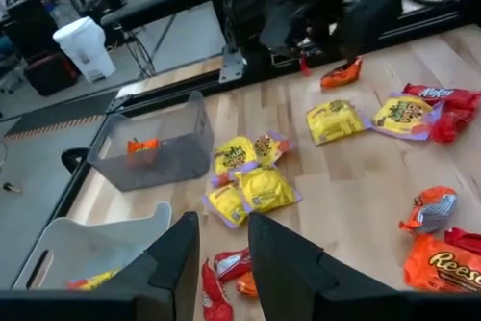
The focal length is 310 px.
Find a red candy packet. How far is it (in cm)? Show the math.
Location: (217, 307)
Opposite edges: (202, 301), (226, 299)
Apparent size = √((226 − 202)² + (301 − 299)²) = 24 px
Physical size ≈ 2.6 cm
Distance = focal length × physical size ÷ apparent size = 310 × 2.6 ÷ 24 = 33.6 cm
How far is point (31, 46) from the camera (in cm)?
389.1
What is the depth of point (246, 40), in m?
0.592
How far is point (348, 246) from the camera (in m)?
0.334
